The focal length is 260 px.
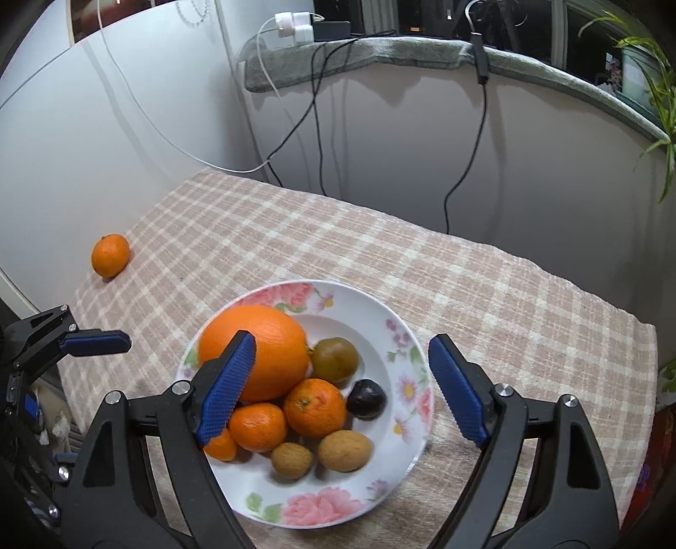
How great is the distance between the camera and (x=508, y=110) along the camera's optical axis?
0.768 ft

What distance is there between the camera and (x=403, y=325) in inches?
6.61

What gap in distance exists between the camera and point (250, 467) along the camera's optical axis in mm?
128

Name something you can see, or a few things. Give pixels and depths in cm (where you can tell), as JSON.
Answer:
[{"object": "big orange", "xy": [262, 351]}, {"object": "smaller mandarins", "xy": [314, 406], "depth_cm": 13.4}, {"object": "padded window ledge", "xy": [380, 47]}, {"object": "tabletop", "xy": [486, 296], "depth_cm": 20.8}, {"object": "stray mandarin", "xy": [110, 256]}]

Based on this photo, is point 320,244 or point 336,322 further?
point 320,244

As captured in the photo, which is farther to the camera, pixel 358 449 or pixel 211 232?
pixel 211 232

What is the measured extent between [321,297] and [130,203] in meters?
0.441

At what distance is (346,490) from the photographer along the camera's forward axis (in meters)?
0.109

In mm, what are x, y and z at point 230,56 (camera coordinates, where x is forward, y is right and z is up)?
(385, -236, 453)

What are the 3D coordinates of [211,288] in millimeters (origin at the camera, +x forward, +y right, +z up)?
(254, -138, -22)

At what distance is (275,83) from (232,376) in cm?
49.8

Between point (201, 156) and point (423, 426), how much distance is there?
58.5 cm

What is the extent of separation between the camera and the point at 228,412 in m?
0.079

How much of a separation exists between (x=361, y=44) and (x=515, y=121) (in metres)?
0.235

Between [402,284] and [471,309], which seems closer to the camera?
[471,309]

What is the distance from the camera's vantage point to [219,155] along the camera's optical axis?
501mm

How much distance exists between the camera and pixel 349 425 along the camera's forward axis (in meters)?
0.150

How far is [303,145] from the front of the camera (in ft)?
1.608
